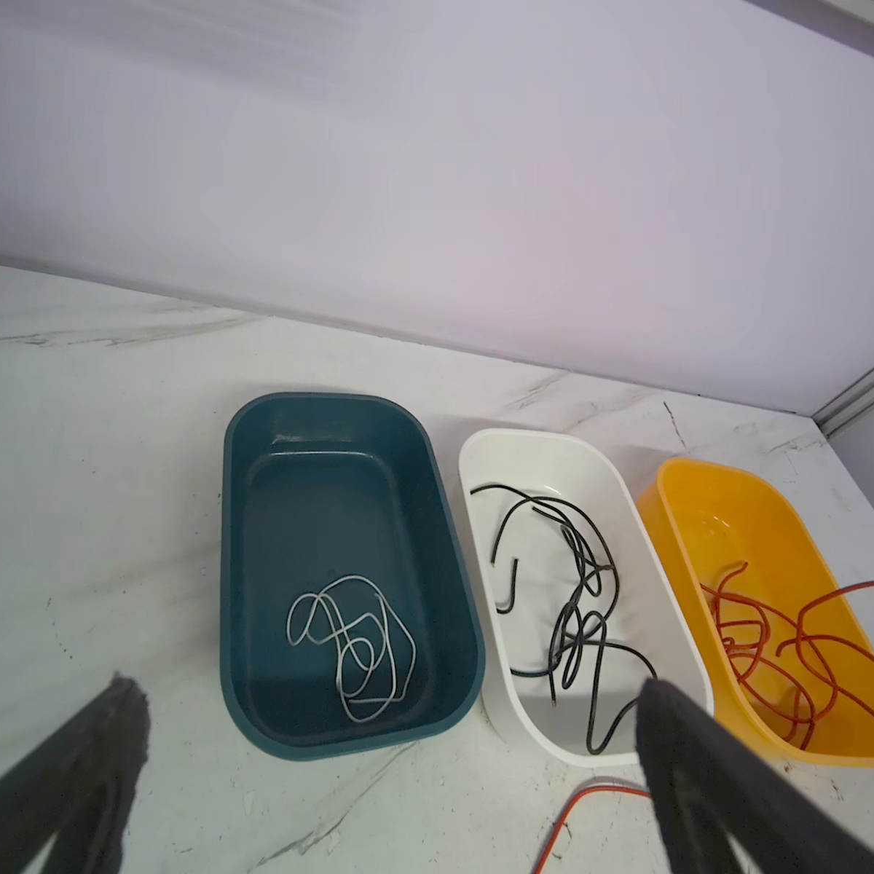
Can you see if the white tub at pixel 543,462 is left of the fingertips? (Y/N) -> N
Distance from the jaw tips to the blue bin at pixel 334,505 along the approach axis? No need to be exact. Tell me briefly. -> 0.29 metres in the pointing direction.
With 0.5 metres more along my pointing direction, would I still be short of the white tub at pixel 543,462? (Y/N) -> N
From the wrist camera view, is the blue bin at pixel 334,505 on the gripper's left side? (Y/N) -> Y
